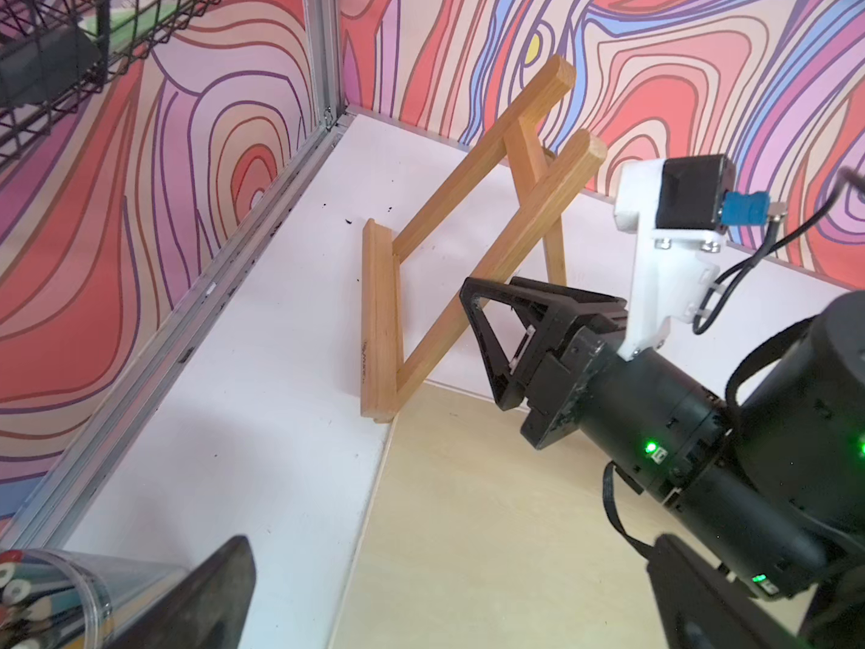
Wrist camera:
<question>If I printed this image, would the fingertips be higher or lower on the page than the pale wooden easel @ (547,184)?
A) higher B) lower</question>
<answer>B) lower</answer>
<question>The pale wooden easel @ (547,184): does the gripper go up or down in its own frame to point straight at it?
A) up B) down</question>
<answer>A) up</answer>
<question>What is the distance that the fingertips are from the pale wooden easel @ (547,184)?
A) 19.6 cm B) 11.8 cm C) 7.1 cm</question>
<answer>A) 19.6 cm</answer>
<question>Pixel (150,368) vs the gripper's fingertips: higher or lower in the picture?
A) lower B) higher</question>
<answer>B) higher</answer>
